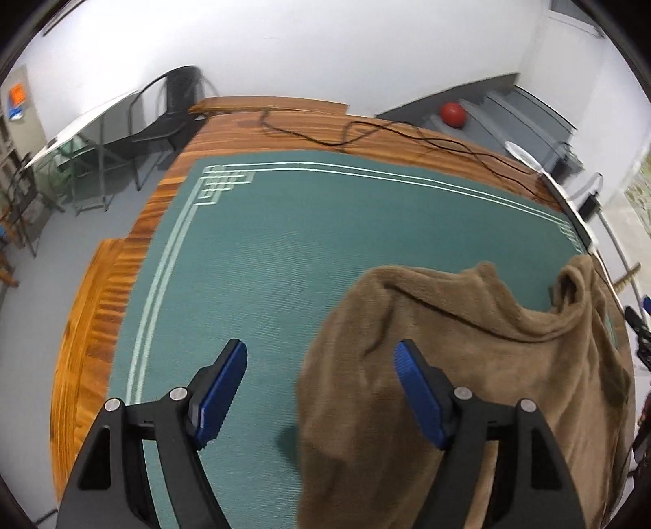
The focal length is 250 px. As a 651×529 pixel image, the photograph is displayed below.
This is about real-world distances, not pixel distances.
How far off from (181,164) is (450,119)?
180.6 cm

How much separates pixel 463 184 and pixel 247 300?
14.44 inches

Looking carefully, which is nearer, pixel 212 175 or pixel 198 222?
pixel 198 222

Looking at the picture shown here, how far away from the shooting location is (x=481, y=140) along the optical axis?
123.2cm

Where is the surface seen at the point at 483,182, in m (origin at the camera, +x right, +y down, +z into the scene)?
(0.298, -0.173, 0.363)

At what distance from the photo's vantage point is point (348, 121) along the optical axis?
426 mm

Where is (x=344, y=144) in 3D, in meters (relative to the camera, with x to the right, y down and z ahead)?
(0.039, -0.215, 0.367)

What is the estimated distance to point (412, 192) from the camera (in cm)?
30.8

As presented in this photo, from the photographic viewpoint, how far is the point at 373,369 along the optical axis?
18.0 centimetres

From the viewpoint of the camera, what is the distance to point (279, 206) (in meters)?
0.273

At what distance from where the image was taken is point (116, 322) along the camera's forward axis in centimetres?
18.8

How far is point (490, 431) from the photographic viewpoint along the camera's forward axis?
60mm

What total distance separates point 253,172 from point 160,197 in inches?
5.37

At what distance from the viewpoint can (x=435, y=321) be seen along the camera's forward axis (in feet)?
0.625

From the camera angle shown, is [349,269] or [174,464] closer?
[174,464]

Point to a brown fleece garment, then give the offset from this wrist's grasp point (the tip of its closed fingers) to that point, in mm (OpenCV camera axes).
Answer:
[468, 366], offset (122, 39, 40)

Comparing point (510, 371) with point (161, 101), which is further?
point (161, 101)

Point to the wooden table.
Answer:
(102,309)

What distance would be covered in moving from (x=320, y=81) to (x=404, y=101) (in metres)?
0.611

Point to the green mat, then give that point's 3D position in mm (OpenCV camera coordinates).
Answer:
(252, 252), at (-66, -23, 238)
